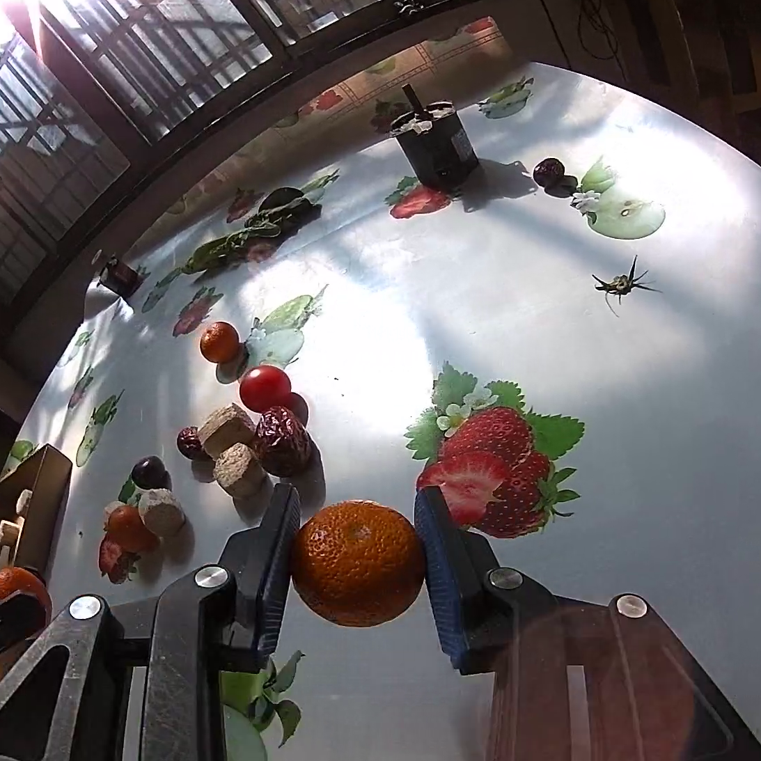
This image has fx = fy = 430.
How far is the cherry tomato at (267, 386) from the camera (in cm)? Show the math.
Physical size ≈ 3.2 cm
Edges: (240, 394), (290, 380)
Size in pixels = √((290 − 240)² + (394 − 380)²) = 52 px
Depth = focal length × physical size / size in pixels = 430 × 3.2 / 52 = 26.5 cm
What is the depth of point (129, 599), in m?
0.232
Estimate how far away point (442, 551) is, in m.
0.091
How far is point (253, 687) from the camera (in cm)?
15.8
